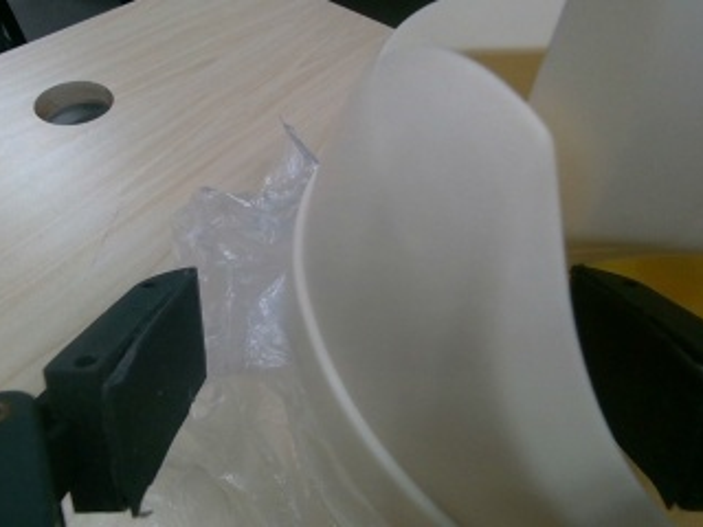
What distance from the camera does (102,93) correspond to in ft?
1.085

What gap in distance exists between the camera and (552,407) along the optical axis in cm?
5.3

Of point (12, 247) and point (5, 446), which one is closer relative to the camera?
point (5, 446)

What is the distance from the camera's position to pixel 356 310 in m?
0.072

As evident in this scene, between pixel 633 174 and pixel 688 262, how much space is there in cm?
13.4

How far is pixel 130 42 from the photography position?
1.213 ft

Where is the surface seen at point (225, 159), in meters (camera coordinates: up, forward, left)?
(0.067, 0.302, 0.081)

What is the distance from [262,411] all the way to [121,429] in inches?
5.58

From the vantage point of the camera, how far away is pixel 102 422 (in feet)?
0.204

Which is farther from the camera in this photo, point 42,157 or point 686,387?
point 42,157

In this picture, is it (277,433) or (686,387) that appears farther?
(277,433)

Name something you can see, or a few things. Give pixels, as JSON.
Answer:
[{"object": "crinkled bag", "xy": [236, 264]}]

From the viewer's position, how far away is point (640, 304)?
80 millimetres

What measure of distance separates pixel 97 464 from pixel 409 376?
0.044 metres

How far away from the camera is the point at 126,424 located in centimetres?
6.5

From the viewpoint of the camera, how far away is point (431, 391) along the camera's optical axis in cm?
6.2

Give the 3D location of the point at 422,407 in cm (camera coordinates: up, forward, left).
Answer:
(-1.9, 6.4, -0.9)

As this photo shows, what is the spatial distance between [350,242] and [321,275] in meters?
0.011
